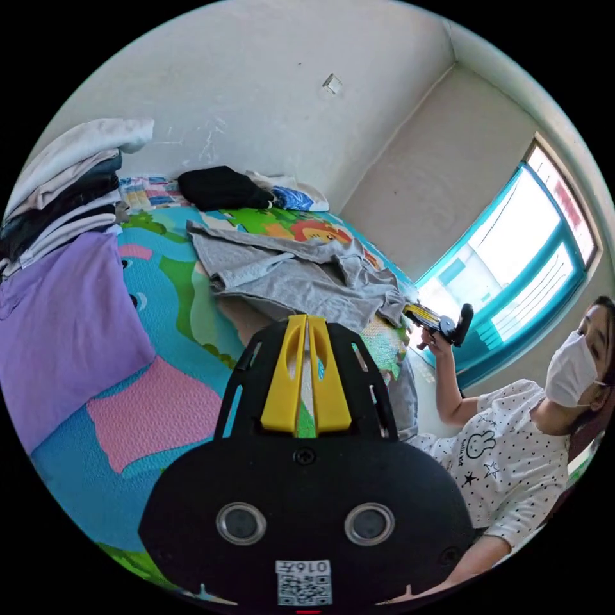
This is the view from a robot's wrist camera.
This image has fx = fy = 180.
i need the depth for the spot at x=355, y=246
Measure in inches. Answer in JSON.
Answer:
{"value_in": 27.8}
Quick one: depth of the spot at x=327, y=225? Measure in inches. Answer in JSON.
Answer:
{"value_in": 31.6}
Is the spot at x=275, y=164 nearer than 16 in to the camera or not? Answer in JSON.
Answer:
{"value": false}
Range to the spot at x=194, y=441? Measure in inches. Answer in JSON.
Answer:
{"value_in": 5.8}
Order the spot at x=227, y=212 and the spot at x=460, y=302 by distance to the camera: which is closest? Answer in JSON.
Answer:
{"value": "spot at x=227, y=212"}
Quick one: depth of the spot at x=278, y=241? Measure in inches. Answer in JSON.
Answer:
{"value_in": 18.8}
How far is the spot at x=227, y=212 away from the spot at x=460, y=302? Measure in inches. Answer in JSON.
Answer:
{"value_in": 95.3}
